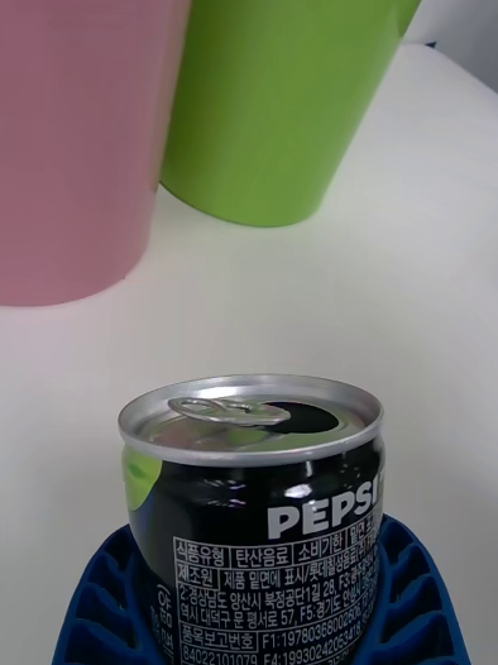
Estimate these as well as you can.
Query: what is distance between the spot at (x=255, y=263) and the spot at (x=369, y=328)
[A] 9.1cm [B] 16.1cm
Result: [A] 9.1cm
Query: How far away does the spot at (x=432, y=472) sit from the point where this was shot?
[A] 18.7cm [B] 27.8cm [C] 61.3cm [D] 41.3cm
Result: [B] 27.8cm
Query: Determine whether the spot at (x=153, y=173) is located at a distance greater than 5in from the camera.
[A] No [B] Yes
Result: [B] Yes
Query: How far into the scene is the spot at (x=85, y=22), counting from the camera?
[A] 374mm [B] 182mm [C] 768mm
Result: [B] 182mm
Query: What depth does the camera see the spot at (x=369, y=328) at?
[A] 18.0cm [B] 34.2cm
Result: [B] 34.2cm
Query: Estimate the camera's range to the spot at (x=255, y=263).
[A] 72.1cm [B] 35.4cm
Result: [B] 35.4cm
